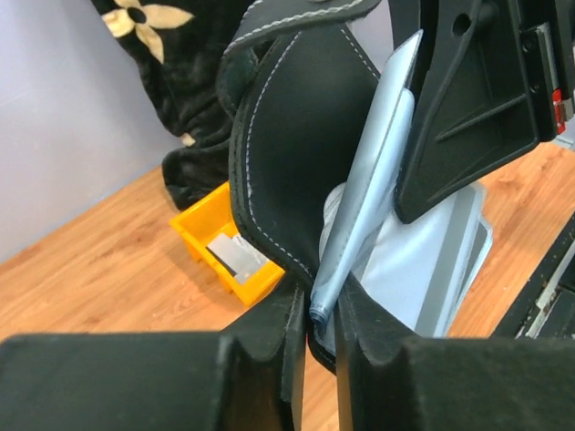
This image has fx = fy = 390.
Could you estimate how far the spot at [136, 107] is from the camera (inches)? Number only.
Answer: 30.8
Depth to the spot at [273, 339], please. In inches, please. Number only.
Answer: 3.0
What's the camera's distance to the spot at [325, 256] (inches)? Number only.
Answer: 4.9
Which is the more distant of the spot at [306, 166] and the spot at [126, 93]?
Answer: spot at [126, 93]
